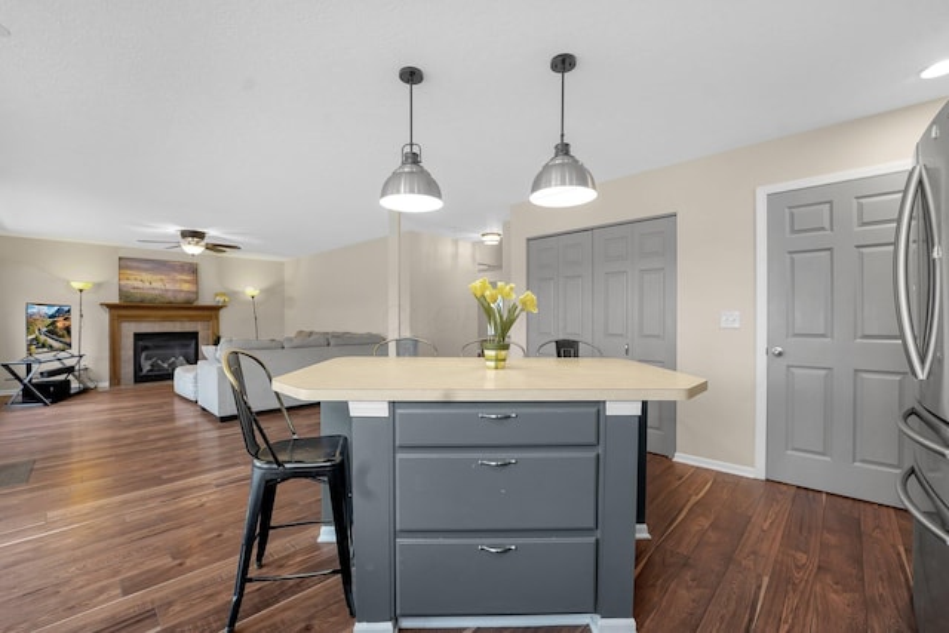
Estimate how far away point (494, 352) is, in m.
1.88
